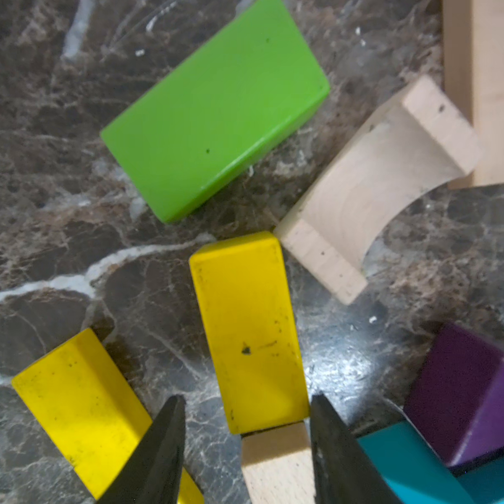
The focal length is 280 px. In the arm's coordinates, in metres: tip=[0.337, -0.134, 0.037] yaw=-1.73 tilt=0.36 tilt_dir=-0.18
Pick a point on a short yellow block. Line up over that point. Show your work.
Short yellow block: at (237, 268)
Going straight down, the gripper lands at: (247, 411)
Error right in the image ≈ -0.002 m
Error up in the image ≈ 0.046 m
Image right, in the arm's axes = (cos(yaw), sin(yaw)) = (cos(-1.73), sin(-1.73)) = (-0.159, -0.987)
Image up, in the arm's axes = (-sin(yaw), cos(yaw)) = (0.987, -0.159)
Move = error right × image right + error up × image up = -0.002 × (-0.159, -0.987) + 0.046 × (0.987, -0.159) = (0.046, -0.005) m
New position = tip + move = (0.337, -0.134) + (0.046, -0.005) = (0.383, -0.139) m
Length of the move = √(0.046² + (-0.005)²) = 0.046 m
Lined up already (within 0.02 m)? 0.046 ≥ 0.02, so no
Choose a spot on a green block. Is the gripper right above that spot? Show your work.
Green block: at (248, 88)
Going straight down, the gripper lands at: (247, 411)
Error right in the image ≈ 0.001 m
Error up in the image ≈ 0.094 m
Image right, in the arm's axes = (cos(yaw), sin(yaw)) = (cos(-1.73), sin(-1.73)) = (-0.159, -0.987)
Image up, in the arm's axes = (-sin(yaw), cos(yaw)) = (0.987, -0.159)
Move = error right × image right + error up × image up = 0.001 × (-0.159, -0.987) + 0.094 × (0.987, -0.159) = (0.093, -0.016) m
New position = tip + move = (0.337, -0.134) + (0.093, -0.016) = (0.430, -0.150) m
Length of the move = √(0.093² + (-0.016)²) = 0.094 m
Lined up (within 0.02 m)? 0.094 ≥ 0.02, so no
